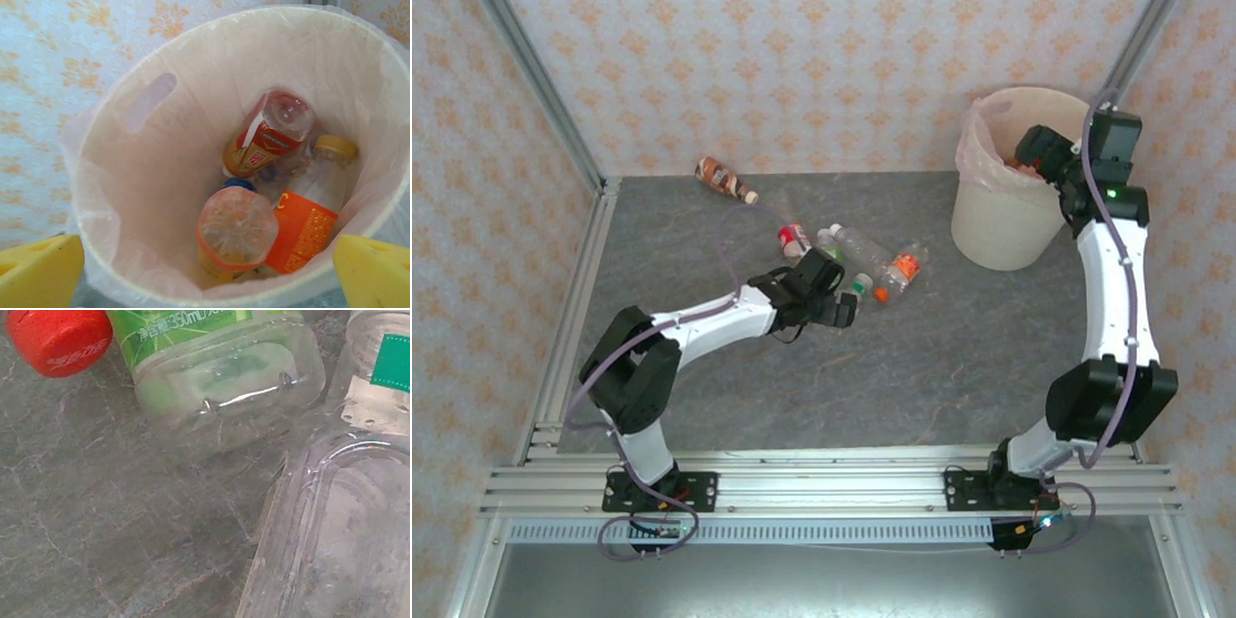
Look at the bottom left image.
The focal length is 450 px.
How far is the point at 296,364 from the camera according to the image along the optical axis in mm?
128

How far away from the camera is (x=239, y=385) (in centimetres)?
12.8

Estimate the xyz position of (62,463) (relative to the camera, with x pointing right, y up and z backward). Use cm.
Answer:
(-5.4, 0.0, -18.0)

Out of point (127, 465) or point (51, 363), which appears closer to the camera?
point (51, 363)

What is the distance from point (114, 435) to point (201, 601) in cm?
7.3

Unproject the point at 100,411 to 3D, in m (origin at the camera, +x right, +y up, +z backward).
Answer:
(-0.041, 0.021, -0.183)

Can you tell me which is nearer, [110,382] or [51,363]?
[51,363]

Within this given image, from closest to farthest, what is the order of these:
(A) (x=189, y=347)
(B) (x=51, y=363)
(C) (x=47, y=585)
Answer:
(A) (x=189, y=347) → (B) (x=51, y=363) → (C) (x=47, y=585)

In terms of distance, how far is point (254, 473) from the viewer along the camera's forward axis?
0.580 ft

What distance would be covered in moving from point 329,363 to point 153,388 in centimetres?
8.8

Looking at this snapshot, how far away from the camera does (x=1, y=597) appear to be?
172mm

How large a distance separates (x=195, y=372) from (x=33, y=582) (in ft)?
0.337

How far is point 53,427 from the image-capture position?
0.182m

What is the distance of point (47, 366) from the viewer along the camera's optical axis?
14.9cm

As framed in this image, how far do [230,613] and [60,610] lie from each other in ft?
0.205

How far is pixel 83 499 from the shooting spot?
6.97 inches

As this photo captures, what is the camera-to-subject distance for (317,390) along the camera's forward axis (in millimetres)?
136

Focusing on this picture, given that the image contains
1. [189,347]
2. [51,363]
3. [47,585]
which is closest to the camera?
[189,347]

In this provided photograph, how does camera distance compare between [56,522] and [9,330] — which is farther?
[56,522]

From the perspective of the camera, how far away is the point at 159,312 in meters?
0.129

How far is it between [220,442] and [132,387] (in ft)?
0.165

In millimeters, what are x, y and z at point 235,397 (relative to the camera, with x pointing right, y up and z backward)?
(9, 19, -129)

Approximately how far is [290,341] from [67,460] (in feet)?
0.326
